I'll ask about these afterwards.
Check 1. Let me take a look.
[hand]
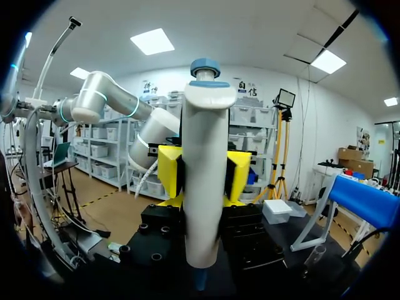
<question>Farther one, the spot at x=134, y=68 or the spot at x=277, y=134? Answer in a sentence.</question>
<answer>The spot at x=134, y=68 is farther.</answer>
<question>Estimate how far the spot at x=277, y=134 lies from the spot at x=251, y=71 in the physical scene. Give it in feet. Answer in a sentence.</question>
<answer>That's roughly 4.7 feet.</answer>
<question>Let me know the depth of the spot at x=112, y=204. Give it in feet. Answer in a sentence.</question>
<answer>The camera is 5.1 feet from the spot at x=112, y=204.</answer>
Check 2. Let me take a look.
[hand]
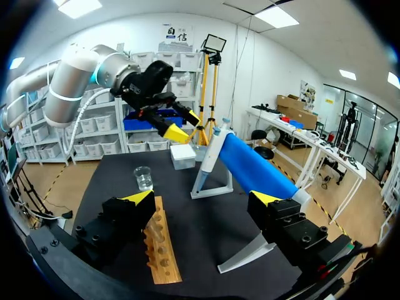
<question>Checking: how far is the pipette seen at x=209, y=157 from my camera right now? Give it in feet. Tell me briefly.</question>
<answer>Looks like 1.1 feet.</answer>
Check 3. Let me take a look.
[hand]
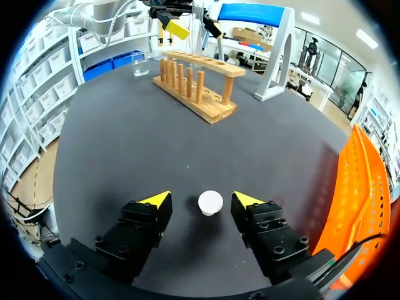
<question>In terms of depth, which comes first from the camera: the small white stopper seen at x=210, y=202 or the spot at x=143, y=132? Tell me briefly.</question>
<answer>the small white stopper seen at x=210, y=202</answer>
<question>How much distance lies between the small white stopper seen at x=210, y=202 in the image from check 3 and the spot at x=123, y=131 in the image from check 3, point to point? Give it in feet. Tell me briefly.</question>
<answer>Best guess: 0.6 feet.</answer>
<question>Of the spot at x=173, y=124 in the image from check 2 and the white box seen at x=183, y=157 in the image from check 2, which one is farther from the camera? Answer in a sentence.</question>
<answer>The white box seen at x=183, y=157 in the image from check 2 lies farther out.</answer>
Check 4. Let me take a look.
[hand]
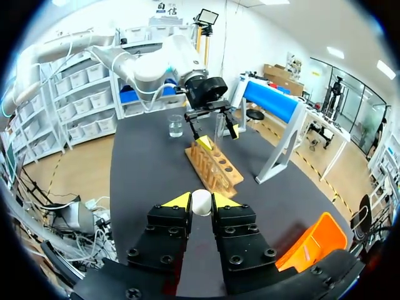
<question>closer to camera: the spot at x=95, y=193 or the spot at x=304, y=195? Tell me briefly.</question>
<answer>the spot at x=304, y=195</answer>
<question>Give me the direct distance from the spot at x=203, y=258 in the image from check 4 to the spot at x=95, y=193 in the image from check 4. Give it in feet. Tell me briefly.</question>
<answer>About 4.8 feet.</answer>
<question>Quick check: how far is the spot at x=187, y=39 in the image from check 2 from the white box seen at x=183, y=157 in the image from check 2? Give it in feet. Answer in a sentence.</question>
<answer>I get 7.4 feet.</answer>
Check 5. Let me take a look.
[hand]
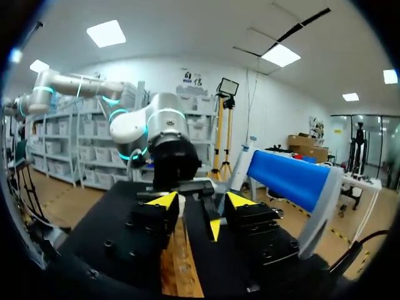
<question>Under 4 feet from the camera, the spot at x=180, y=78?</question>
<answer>No</answer>
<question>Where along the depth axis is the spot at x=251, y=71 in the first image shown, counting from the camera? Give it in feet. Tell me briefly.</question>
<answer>7.1 feet or so.</answer>
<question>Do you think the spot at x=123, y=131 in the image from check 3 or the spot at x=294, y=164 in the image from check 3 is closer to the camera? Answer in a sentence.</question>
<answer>Pretty sure it's the spot at x=294, y=164 in the image from check 3.</answer>
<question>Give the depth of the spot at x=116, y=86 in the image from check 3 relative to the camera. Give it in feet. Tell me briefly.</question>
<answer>Approximately 1.1 feet.</answer>
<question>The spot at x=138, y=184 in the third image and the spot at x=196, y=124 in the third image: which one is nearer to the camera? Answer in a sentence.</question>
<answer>The spot at x=138, y=184 in the third image is nearer the lens.</answer>
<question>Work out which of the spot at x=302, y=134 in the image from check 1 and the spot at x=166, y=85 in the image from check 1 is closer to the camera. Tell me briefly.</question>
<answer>Closer: the spot at x=302, y=134 in the image from check 1</answer>
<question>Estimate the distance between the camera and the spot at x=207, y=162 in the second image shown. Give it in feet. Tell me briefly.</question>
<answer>Approximately 1.1 feet.</answer>
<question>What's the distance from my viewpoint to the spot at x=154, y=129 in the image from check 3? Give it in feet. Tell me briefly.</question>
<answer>Close to 0.7 feet.</answer>
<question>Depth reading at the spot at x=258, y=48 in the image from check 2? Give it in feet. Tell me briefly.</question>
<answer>Estimated at 7.0 feet.</answer>
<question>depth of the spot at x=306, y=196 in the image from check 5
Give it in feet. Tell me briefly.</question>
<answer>Close to 0.5 feet.</answer>
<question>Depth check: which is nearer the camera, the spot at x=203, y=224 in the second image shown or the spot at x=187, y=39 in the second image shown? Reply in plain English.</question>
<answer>Should be the spot at x=203, y=224 in the second image shown.</answer>
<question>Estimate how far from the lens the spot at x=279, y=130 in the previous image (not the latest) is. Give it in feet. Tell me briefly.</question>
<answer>Roughly 7.5 feet.</answer>
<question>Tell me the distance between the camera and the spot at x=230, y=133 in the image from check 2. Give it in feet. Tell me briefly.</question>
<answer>Maybe 1.0 feet.</answer>
